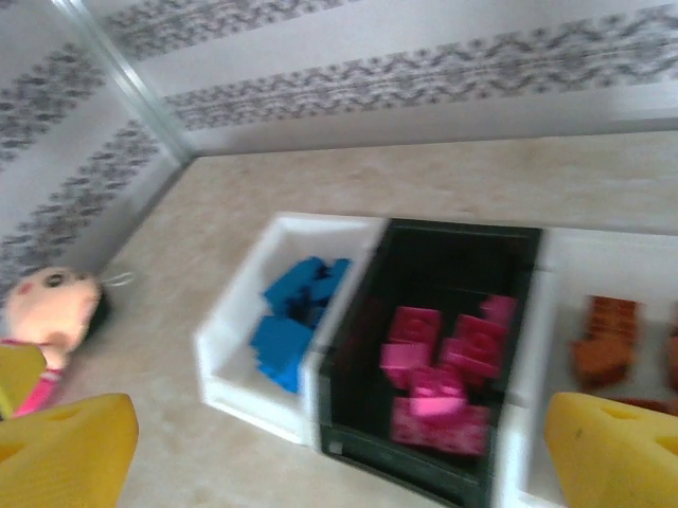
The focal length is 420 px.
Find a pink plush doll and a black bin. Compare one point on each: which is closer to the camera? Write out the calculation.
Pink plush doll: at (48, 307), depth ≈ 46.4 cm
Black bin: at (424, 471), depth ≈ 25.0 cm
Depths: 25.0 < 46.4
Closer: black bin
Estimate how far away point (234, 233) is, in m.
0.55
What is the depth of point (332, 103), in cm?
56.6
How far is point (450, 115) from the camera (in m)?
0.51
